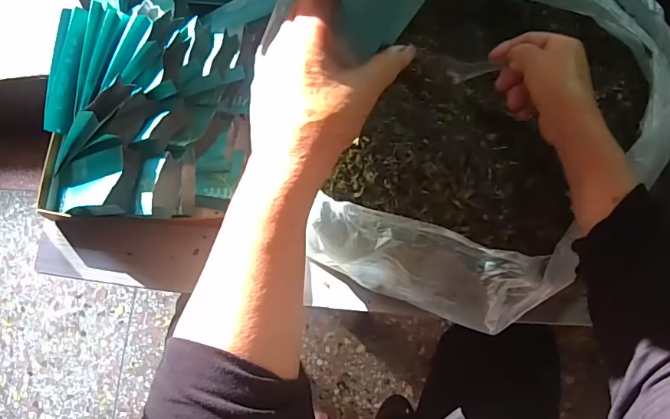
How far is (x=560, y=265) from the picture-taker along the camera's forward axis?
34.1cm

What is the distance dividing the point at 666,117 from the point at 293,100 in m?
0.33

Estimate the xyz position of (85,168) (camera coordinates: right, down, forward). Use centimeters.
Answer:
(-23.0, -4.2, 39.2)

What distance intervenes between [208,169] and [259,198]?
5.93 inches

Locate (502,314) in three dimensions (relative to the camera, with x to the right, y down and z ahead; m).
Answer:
(0.133, 0.082, 0.350)

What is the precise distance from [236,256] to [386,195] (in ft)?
0.43

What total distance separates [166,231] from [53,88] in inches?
7.68

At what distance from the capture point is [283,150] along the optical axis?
0.892 feet

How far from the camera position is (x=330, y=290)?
0.41 metres

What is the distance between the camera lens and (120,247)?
1.360 ft

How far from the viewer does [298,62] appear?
0.898ft

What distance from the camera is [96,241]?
0.41 meters

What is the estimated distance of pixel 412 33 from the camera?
0.45m

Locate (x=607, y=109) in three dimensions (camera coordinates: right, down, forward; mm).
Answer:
(269, -103, 404)

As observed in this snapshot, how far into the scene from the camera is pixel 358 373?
909 mm

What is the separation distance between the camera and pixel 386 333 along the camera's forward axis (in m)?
0.94

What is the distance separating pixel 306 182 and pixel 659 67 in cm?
34.6
